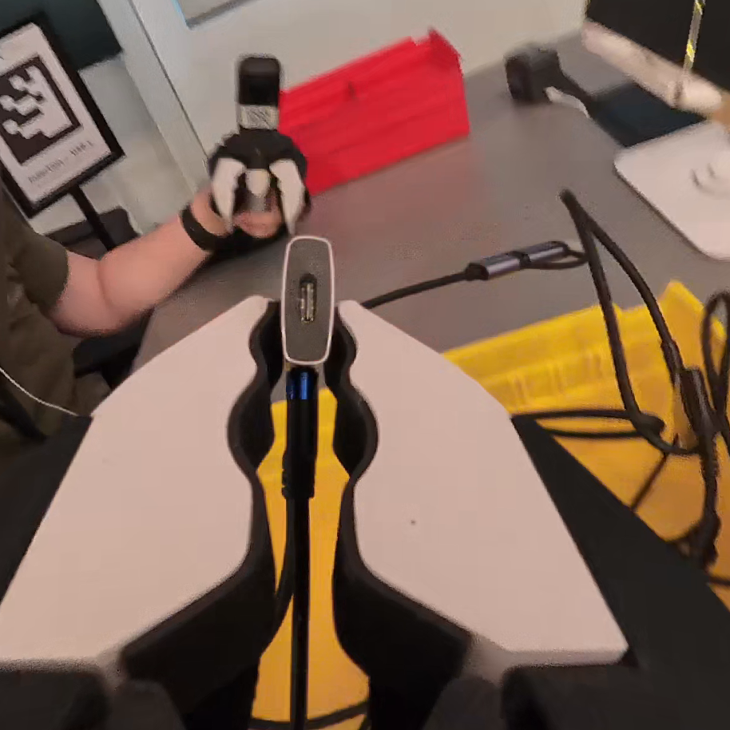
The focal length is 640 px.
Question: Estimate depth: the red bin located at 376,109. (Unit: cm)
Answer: 82.6 centimetres

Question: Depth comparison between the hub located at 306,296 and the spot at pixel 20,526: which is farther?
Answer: the hub located at 306,296

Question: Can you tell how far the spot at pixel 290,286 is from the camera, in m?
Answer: 0.117 metres

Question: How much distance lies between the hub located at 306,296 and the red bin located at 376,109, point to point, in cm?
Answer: 78.0 centimetres

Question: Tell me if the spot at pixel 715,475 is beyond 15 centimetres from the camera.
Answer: yes

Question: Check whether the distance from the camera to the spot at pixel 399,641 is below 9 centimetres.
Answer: yes

